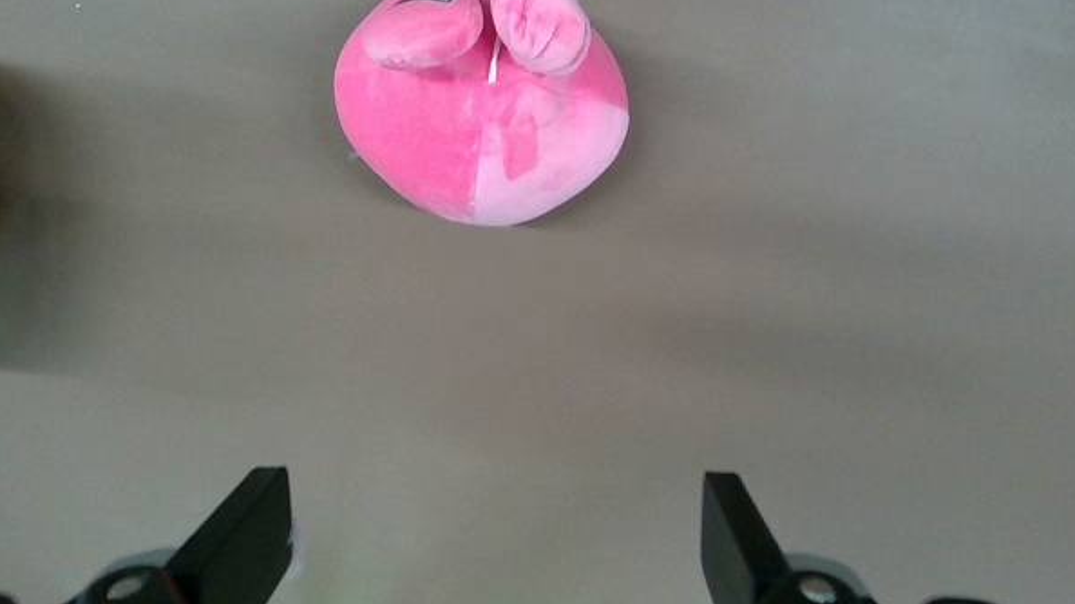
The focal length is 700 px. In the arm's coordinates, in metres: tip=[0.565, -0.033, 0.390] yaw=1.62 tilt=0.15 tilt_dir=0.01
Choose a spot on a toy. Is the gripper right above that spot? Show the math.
Toy: at (480, 91)
Going straight down, the gripper lands at: (530, 210)
Offset right in the picture ~ -0.024 m
Offset up in the picture ~ 0.077 m
Picture right, in the arm's axes = (cos(yaw), sin(yaw)) = (cos(1.62), sin(1.62)) = (-0.049, 0.999)
Picture up, in the arm's axes = (-sin(yaw), cos(yaw)) = (-0.999, -0.049)
Move = offset right * picture right + offset up * picture up = -0.024 * (-0.049, 0.999) + 0.077 * (-0.999, -0.049) = (-0.076, -0.028) m
New position = tip + move = (0.565, -0.033) + (-0.076, -0.028) = (0.489, -0.061) m
Distance to move = sqrt((-0.076)**2 + (-0.028)**2) = 0.081 m
Lined up (within 0.02 m)? 0.081 >= 0.02, so no
